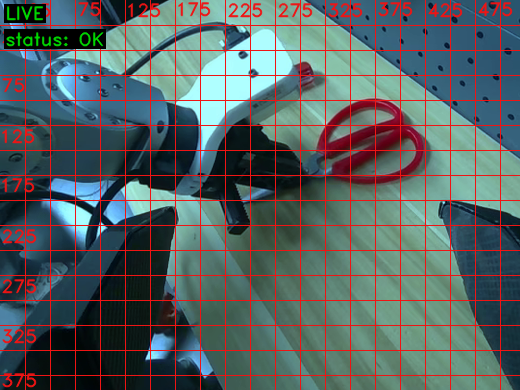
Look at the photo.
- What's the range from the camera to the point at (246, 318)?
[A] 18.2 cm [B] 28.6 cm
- [B]
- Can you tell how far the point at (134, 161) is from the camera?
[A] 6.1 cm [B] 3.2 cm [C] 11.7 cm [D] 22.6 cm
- [D]
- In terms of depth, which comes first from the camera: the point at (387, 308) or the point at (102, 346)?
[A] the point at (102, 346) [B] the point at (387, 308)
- [A]
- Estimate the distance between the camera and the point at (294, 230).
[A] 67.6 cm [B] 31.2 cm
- [B]
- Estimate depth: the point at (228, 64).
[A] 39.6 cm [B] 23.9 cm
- [B]
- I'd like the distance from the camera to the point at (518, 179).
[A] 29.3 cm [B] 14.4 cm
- [A]
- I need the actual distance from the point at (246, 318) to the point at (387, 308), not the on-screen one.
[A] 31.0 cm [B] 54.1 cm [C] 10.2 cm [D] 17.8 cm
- [C]
